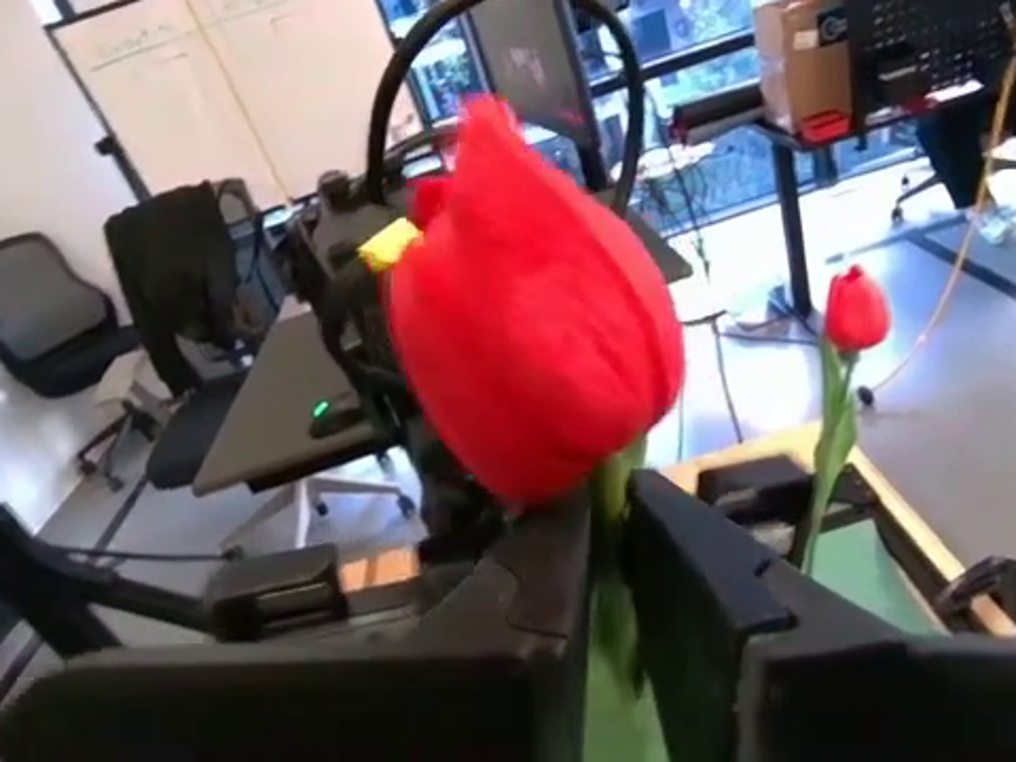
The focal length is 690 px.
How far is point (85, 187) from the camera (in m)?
2.96
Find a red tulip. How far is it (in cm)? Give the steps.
Position in the image: (860, 310)
Edges: (857, 267), (857, 350)
Apparent size = 350 − 267 = 83 px
True size ≈ 5.0 cm
Distance from the camera = focal length × true size / apparent size = 690 × 5.0 / 83 = 41.6 cm
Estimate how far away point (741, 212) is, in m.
3.65
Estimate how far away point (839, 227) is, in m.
3.36
